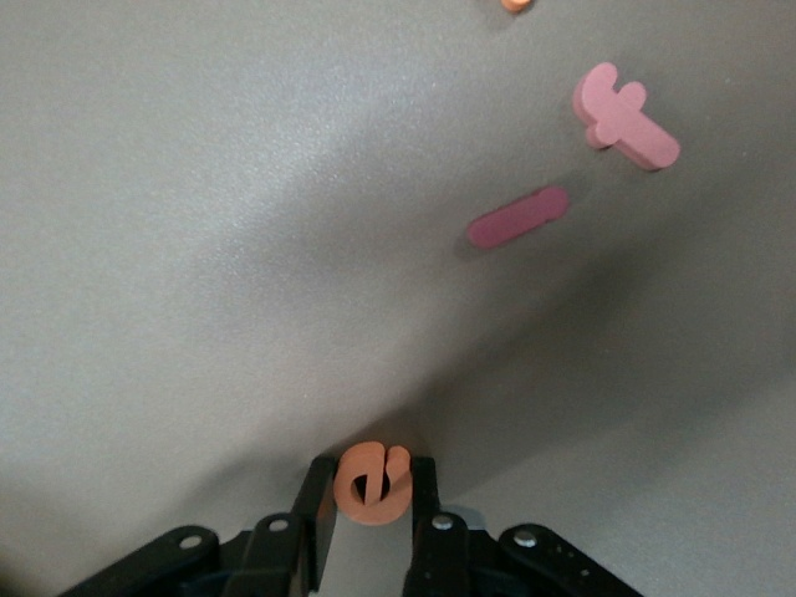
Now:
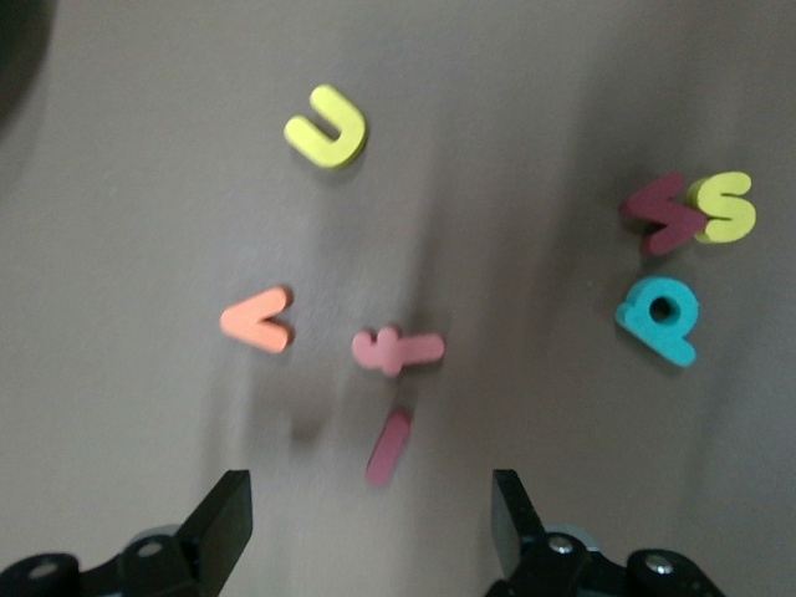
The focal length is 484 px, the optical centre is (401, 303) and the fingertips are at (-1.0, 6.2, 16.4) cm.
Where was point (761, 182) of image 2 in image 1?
out of view
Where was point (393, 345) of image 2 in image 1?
[632, 109]
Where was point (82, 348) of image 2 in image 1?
out of view
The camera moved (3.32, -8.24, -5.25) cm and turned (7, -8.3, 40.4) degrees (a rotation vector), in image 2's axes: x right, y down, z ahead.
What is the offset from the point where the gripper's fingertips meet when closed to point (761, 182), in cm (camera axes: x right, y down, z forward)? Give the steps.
Same point in image 1: out of view, so can't triangulate
Depth by eye ~ 17.7 cm
Right of the camera ~ 13.3 cm
Down from the camera ~ -4.5 cm
Offset = (right, down, depth) - fingertips = (13.3, -4.5, 17.7) - (-1.0, 6.2, 16.4) = (14.3, -10.7, 1.3) cm
Between the fingers? no
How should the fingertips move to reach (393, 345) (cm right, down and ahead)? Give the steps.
Same point in image 1: (632, 109)
Lens distortion: small
With the camera's turn undone = (632, 109) rotated by (-7, 8.3, -40.4) degrees = (535, 37)
Disparity in y = 37 - 345 = -308 px
Pixels from centre = 37 - 303 = -266 px
Depth = (focal length * move down - pixels from centre * move ahead) / disparity = (484 * (-8.24) - (-266) * (-5.25)) / (-308) = (-3988.16 - 1396.5) / (-308) = -5384.66 / (-308) = 17.5 cm
Right of the camera = (x - centre x) * depth / focal length = (393 - 401) * 17.5 / 484 = -0.3 cm
Down from the camera = (y - centre y) * depth / focal length = (345 - 303) * 17.5 / 484 = 1.5 cm
Offset = (right, down, depth) - fingertips = (-0.3, 1.5, 17.5) - (-1.0, 6.2, 16.4) = (0.7, -4.7, 1.1) cm
Between the fingers? no
